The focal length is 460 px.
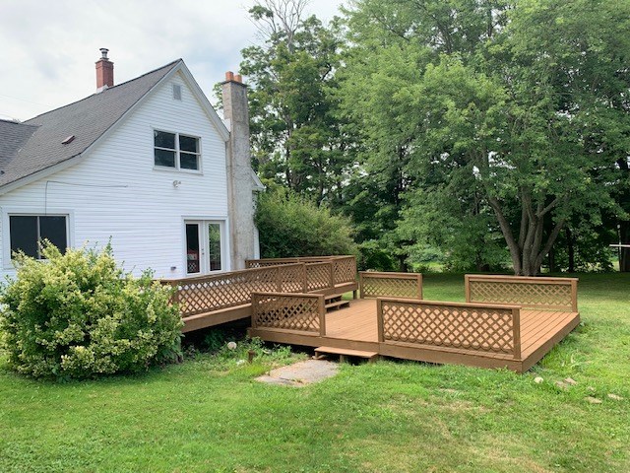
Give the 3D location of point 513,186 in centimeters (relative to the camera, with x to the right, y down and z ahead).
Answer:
(657, -165, 1523)

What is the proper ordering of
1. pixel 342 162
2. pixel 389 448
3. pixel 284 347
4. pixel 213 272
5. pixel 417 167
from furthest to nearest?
pixel 342 162 > pixel 417 167 > pixel 213 272 > pixel 284 347 > pixel 389 448

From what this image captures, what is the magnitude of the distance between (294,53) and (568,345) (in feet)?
79.8

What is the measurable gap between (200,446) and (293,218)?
545 inches

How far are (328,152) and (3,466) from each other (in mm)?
23754

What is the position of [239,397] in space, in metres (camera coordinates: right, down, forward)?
(-0.90, 1.92, 5.47)

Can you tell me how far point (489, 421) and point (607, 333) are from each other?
5789mm

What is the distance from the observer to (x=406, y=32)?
2064 centimetres

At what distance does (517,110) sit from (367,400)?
1277cm

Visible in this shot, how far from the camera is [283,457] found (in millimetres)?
3840

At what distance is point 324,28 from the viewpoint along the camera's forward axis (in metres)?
28.9

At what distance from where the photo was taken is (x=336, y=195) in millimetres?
26734

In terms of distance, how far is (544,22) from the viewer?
14.6 m

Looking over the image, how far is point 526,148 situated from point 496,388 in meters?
12.1

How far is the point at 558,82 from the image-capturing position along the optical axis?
16188mm

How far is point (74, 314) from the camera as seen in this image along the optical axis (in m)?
6.36

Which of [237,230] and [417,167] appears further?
[417,167]

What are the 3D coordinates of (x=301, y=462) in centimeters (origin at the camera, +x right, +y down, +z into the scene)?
(-11, 185, 376)

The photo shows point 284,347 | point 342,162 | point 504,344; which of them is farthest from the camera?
point 342,162

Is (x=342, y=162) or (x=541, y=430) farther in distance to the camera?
(x=342, y=162)

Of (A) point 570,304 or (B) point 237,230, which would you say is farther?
(B) point 237,230

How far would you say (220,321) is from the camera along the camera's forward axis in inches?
346

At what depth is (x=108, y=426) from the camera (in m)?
4.52
